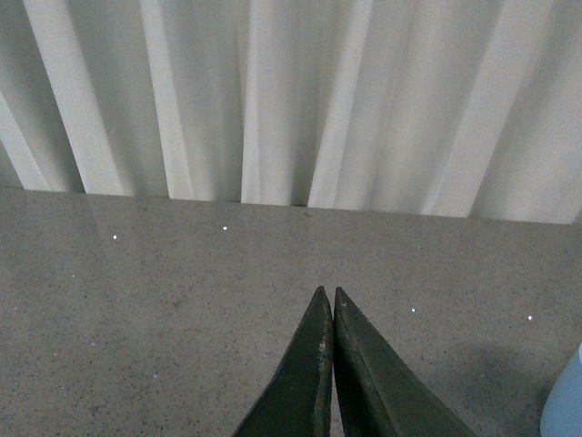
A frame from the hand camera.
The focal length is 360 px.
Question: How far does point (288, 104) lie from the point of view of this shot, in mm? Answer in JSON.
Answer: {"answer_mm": 543}

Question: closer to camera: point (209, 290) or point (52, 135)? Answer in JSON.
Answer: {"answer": "point (209, 290)"}

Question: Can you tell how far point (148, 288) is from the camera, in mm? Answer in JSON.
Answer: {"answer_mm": 468}

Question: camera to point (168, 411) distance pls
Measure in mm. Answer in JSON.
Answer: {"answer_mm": 333}

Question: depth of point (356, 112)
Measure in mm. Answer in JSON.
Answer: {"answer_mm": 544}

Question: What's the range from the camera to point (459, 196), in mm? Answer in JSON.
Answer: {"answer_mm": 618}

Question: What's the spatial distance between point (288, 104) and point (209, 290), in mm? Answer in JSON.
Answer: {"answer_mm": 294}

